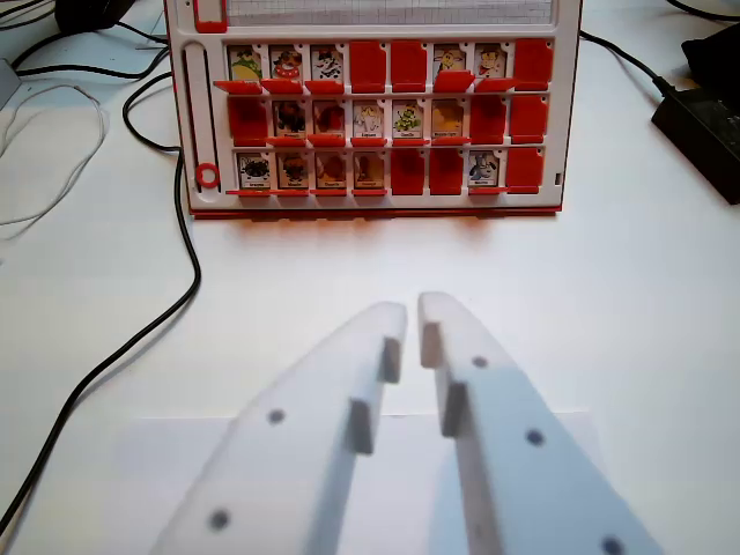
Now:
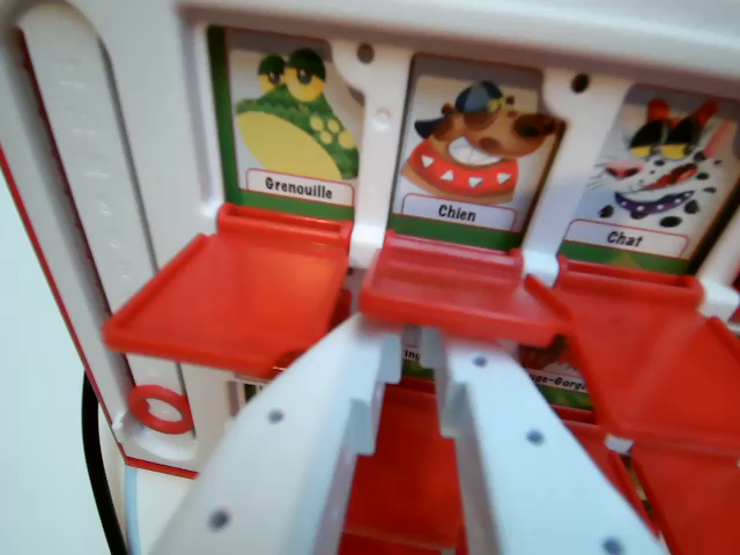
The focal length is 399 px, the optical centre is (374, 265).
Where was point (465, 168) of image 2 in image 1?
[287, 70]
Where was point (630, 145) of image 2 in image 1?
[318, 60]
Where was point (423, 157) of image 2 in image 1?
[277, 70]
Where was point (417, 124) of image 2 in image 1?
[274, 61]
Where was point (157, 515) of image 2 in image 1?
[203, 234]
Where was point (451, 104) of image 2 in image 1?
[280, 56]
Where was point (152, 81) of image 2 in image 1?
[215, 56]
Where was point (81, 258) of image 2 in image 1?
[188, 112]
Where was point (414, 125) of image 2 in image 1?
[273, 62]
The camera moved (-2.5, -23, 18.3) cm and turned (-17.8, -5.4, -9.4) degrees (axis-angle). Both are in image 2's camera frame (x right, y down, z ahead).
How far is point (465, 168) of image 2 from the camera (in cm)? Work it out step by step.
In image 1: (287, 70)
Lens distortion: small
Without the rotation = (287, 70) rotated by (17.8, 5.4, 9.4) degrees = (361, -126)
Disparity in y = -126 - 168 = -294 px
Pixels from centre = -126 - 265 = -391 px
Depth = (focal length * move down - pixels from centre * move ahead) / disparity = (399 * (-23) - (-391) * 18.3) / (-294) = (-9177 - (-7155.3)) / (-294) = -2021.7 / (-294) = 6.9 cm
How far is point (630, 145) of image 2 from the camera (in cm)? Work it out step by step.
In image 1: (318, 60)
Lens distortion: small
Without the rotation = (318, 60) rotated by (17.8, 5.4, 9.4) degrees = (401, -137)
Disparity in y = -137 - 145 = -282 px
Pixels from centre = -137 - 265 = -402 px
Depth = (focal length * move down - pixels from centre * move ahead) / disparity = (399 * (-23) - (-402) * 18.3) / (-282) = (-9177 - (-7356.6)) / (-282) = -1820.4 / (-282) = 6.5 cm
